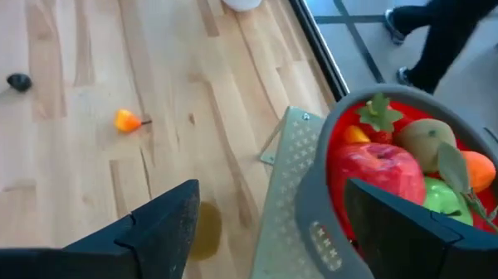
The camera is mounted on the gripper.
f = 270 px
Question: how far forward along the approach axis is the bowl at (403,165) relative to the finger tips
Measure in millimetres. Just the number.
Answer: 78

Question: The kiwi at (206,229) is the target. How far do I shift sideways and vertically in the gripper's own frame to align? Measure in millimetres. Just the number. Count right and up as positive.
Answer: [-71, -166]

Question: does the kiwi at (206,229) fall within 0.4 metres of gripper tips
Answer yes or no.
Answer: yes

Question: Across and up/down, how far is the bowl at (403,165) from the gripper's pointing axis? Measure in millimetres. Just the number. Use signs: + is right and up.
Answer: [+96, -24]

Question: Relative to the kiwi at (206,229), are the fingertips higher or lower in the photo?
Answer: higher

